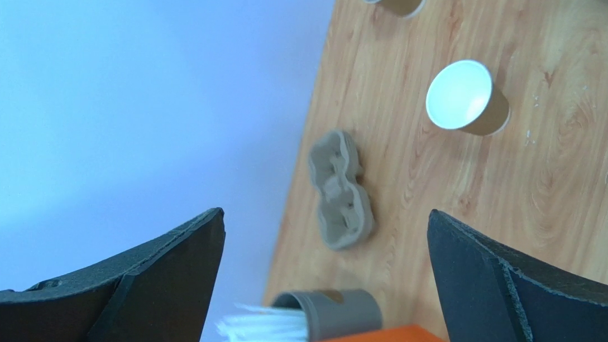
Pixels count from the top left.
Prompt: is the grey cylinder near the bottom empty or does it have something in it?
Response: it has some thin white things sticking out of its open end.

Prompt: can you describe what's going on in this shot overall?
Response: a gripper with two dark jaws is held over a wooden-looking surface with a few items scattered on it, including paper-style cups, a moulded pulp carrier and a grey cylinder with white sticks or straws poking out. part of something orange shows at the bottom, and a plain pale bluish area fills much of the left side.

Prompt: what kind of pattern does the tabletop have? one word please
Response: woodgrain

Prompt: Distance from the moulded carrier located at (340, 191) to the surface at (46, 240)? Measure in centimeters.
Response: 47.7 centimeters

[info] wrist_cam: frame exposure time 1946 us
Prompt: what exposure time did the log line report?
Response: the log reported an exposure time of 1946 us.

Prompt: Estimate how far from the lens the moulded carrier located at (340, 191) is. Measure in centimeters.
Response: 62.2 centimeters

